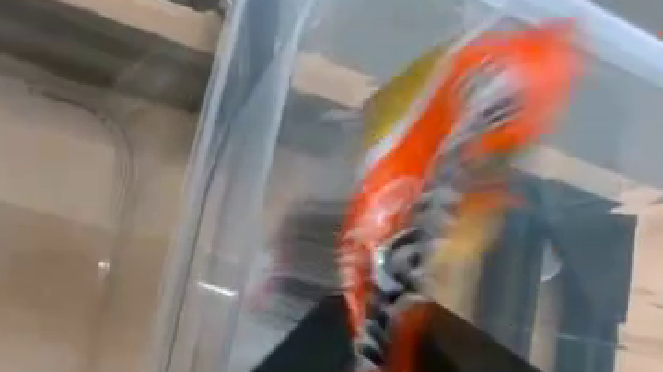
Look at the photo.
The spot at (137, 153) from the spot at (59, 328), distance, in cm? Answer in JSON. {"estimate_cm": 7.0}
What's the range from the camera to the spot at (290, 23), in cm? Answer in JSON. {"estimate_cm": 10.9}
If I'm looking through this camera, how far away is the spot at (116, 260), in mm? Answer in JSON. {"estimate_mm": 221}
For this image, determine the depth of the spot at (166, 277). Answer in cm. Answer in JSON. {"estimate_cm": 22.7}
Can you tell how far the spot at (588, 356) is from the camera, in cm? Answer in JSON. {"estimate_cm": 29.5}
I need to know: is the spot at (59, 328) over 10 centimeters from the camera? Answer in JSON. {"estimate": true}
